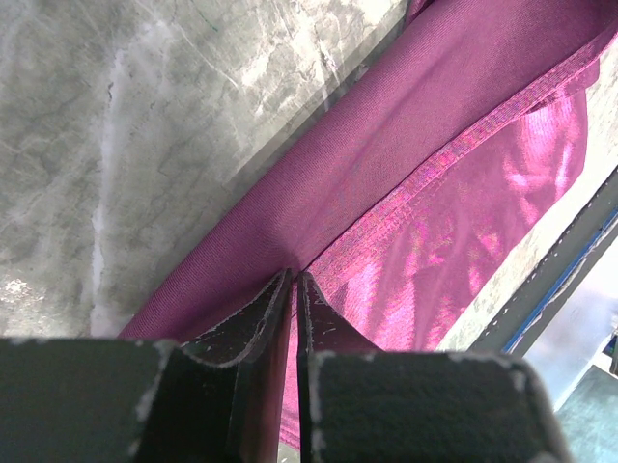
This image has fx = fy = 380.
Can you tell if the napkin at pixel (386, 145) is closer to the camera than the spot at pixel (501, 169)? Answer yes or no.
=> Yes.
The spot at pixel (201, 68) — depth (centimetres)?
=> Close to 10.3 centimetres.
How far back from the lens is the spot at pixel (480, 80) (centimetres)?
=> Maybe 16.6 centimetres.
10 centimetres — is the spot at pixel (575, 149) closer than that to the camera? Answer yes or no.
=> No.
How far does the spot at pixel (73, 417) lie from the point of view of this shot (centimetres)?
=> About 3.0 centimetres from the camera.
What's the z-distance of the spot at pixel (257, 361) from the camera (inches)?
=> Somewhere near 2.5 inches.
